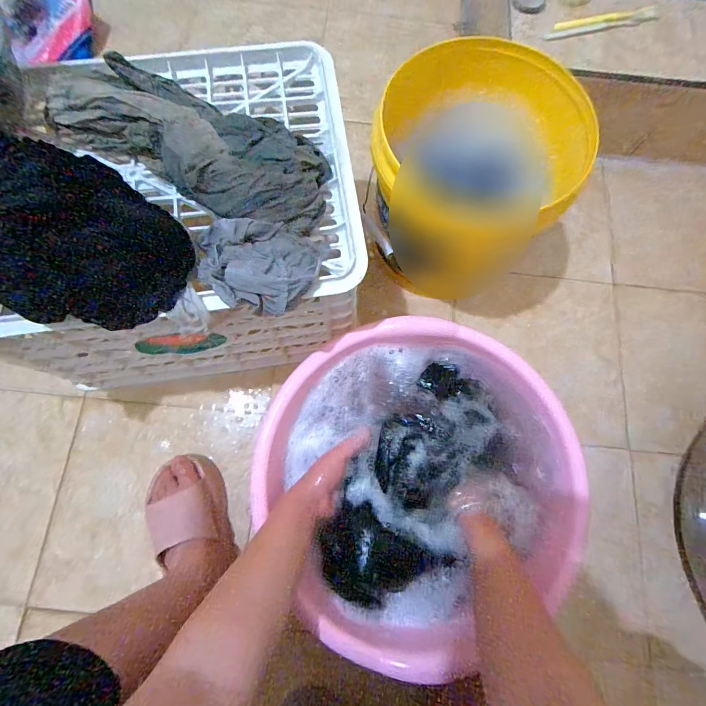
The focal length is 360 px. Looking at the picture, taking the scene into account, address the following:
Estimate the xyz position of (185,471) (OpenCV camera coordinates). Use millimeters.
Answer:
(-245, 173, 530)

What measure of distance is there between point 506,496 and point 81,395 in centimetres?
65.6

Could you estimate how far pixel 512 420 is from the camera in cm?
47.0

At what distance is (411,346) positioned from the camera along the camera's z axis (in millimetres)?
493

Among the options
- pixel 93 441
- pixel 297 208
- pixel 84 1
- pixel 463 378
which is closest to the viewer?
pixel 297 208

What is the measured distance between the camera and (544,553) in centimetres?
42.3

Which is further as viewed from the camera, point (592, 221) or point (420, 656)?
point (592, 221)

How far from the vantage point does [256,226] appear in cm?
35.4

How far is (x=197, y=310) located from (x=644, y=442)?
713 mm

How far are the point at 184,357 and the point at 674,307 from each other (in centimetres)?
87.3

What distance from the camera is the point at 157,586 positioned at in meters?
0.414

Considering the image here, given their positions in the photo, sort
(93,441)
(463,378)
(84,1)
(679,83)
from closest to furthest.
(463,378), (93,441), (679,83), (84,1)

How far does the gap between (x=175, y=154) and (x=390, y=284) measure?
0.394 metres

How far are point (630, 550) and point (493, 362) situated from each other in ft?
1.262

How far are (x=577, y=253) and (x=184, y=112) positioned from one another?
2.217ft

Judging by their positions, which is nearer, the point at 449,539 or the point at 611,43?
the point at 449,539

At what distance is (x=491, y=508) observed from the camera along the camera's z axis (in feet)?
1.421

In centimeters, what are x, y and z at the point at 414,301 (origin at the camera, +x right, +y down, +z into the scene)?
(11.1, -9.3, 64.9)

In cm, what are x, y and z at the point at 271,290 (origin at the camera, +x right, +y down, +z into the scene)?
(-7.6, -5.9, 33.9)

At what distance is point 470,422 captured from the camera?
0.460 m

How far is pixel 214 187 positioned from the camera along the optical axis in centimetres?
34.1

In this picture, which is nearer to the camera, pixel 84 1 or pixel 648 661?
pixel 648 661

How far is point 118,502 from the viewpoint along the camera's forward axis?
551mm
